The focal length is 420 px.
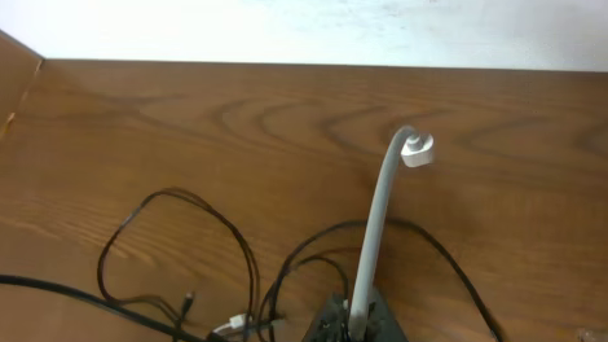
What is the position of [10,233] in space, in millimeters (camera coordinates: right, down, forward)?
(-529, 114, 806)

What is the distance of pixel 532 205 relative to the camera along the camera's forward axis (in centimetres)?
45.6

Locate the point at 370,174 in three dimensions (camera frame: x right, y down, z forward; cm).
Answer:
(9.0, 0.4, 55.4)

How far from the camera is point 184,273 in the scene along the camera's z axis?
0.617 m

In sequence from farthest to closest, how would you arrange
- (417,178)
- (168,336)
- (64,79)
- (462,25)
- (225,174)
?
(64,79) → (225,174) → (168,336) → (417,178) → (462,25)

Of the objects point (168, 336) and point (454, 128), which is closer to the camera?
point (454, 128)

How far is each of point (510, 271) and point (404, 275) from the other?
119 mm

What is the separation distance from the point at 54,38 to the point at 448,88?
76.2 cm

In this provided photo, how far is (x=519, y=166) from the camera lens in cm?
47.8

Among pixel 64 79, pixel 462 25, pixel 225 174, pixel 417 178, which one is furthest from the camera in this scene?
pixel 64 79

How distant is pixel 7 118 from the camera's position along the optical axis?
93.9 centimetres

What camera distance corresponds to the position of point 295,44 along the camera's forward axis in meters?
0.628

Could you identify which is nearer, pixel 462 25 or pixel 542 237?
pixel 542 237

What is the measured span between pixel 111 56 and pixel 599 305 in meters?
0.898

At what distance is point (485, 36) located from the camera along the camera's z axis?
1.589 ft

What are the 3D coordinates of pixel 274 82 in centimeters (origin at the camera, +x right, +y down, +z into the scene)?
(-4.4, -14.1, 68.2)

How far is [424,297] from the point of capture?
1.541 feet

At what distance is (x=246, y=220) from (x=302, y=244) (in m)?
0.097

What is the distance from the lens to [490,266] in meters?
0.452

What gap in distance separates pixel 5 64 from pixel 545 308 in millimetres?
1067

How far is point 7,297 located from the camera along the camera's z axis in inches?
29.46

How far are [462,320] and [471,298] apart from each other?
0.085 feet

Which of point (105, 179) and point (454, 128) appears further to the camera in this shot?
point (105, 179)
